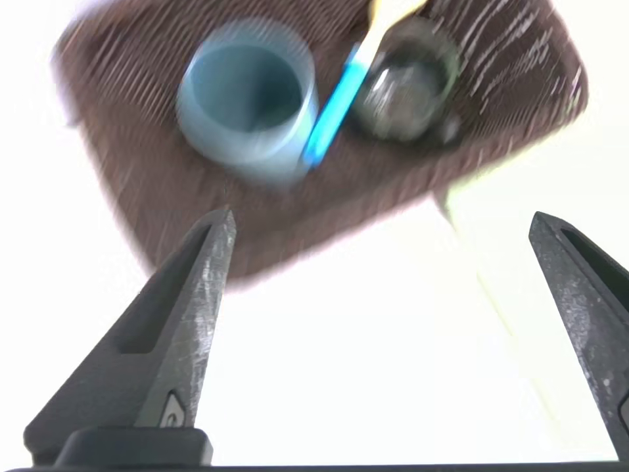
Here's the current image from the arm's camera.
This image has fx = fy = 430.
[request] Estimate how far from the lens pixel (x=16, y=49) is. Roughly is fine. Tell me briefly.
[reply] Approximately 416 millimeters.
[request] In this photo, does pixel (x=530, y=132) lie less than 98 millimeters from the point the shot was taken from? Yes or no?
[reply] no
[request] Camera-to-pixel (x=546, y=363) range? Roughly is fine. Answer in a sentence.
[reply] I'd say 313 millimeters.
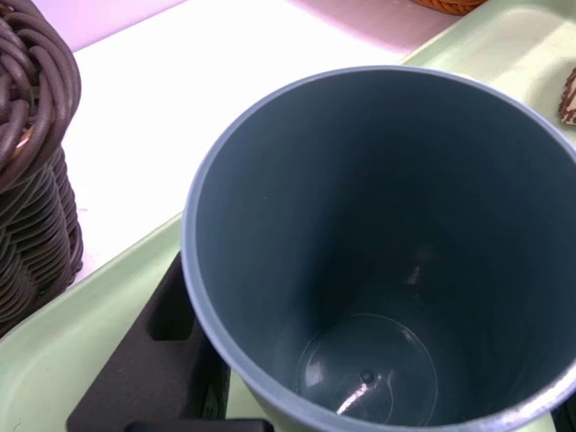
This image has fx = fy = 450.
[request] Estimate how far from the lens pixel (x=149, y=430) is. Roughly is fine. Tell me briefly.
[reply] Approximately 72 millimeters.
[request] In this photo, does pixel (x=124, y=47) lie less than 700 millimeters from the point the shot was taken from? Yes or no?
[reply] yes
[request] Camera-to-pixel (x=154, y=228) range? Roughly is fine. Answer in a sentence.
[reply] I'd say 195 millimeters.
